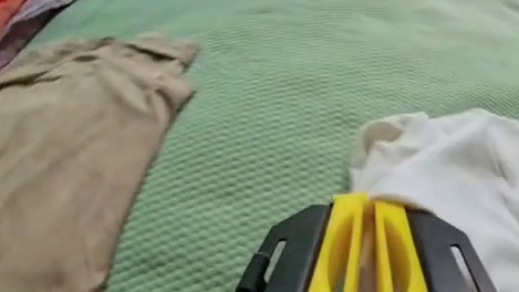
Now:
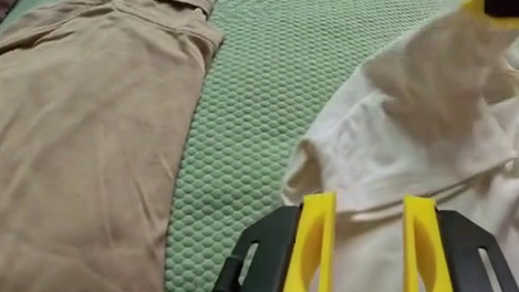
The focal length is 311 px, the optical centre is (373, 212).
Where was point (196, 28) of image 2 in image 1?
[166, 81]
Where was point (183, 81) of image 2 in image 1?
[141, 135]
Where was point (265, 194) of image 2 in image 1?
[197, 260]
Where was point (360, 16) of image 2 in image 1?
[340, 67]
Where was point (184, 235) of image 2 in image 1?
[119, 290]
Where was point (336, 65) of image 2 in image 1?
[301, 122]
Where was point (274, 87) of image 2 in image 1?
[230, 145]
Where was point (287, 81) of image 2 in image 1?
[244, 139]
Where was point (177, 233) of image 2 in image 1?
[113, 288]
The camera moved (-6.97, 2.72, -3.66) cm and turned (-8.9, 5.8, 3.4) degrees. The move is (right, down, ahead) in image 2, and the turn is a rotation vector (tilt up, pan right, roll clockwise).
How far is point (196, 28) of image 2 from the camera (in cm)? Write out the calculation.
Match in image 1: (166, 81)
Lens distortion: too large to triangulate
Estimated depth ≈ 25.8 cm
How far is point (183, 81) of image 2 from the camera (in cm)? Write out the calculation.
Match in image 1: (141, 135)
Lens distortion: too large to triangulate
Estimated depth ≈ 24.0 cm
